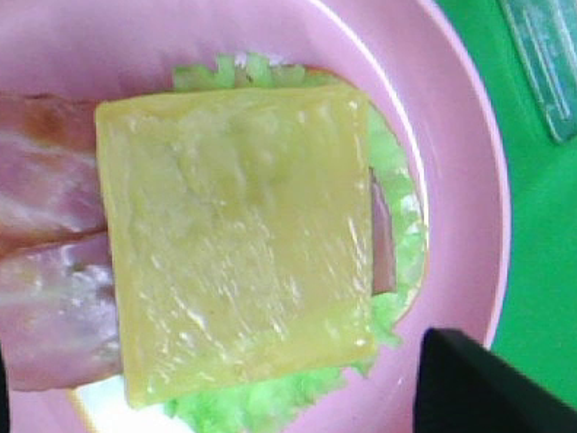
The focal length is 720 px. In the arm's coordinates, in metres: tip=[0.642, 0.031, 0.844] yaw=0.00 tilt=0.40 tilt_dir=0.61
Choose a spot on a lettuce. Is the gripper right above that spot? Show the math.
Lettuce: at (248, 413)
Spot straight below the gripper: (101, 266)
Error right in the picture ≈ 0.049 m
Error up in the picture ≈ -0.051 m
Picture right, in the arm's axes = (cos(yaw), sin(yaw)) = (cos(0.00), sin(0.00)) = (1.000, 0.000)
Picture up, in the arm's axes = (-sin(yaw), cos(yaw)) = (0.000, 1.000)
Move = error right × picture right + error up × picture up = 0.049 × (1.000, 0.000) + (-0.051) × (0.000, 1.000) = (0.049, -0.051) m
New position = tip + move = (0.642, 0.031) + (0.049, -0.051) = (0.691, -0.020) m
Distance to move = √(0.049² + (-0.051)²) = 0.071 m
Lined up (within 0.02 m)? 0.071 ≥ 0.02, so no
